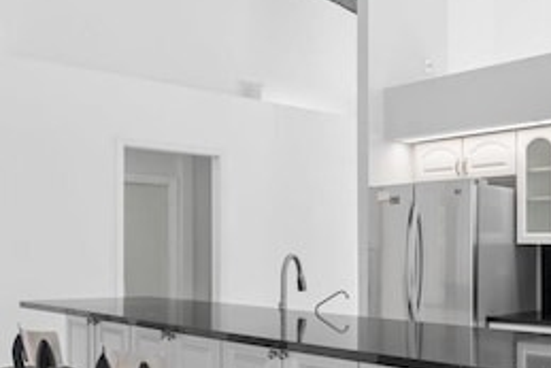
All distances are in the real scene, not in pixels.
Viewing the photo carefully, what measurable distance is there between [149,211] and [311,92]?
1.91m

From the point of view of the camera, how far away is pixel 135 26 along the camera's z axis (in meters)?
6.29

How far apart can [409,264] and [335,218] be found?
7.07 feet

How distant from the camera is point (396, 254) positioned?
524 cm

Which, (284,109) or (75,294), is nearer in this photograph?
(75,294)

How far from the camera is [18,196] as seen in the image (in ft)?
17.5

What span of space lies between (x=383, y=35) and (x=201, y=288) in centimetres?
258

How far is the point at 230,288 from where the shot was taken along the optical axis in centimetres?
643

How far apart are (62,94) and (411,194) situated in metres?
2.48

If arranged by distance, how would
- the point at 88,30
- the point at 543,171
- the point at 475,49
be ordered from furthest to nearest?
1. the point at 475,49
2. the point at 88,30
3. the point at 543,171

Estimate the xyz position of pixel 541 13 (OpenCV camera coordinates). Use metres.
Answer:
(2.25, -1.43, 6.45)

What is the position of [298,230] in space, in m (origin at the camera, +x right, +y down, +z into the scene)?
(0.23, 0.43, 7.00)

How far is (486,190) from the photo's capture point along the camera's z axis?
4900mm

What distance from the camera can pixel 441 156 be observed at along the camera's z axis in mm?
5516

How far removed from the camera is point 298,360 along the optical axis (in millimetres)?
2578

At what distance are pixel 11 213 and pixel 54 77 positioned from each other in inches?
38.5

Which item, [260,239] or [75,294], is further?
[260,239]

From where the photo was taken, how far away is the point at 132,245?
6770 mm

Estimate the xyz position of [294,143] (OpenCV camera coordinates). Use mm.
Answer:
(190, -348, 6998)

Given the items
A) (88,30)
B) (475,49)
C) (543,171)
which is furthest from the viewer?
(475,49)

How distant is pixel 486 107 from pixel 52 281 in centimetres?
313

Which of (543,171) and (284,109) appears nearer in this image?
(543,171)

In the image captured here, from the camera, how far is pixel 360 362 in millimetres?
2256
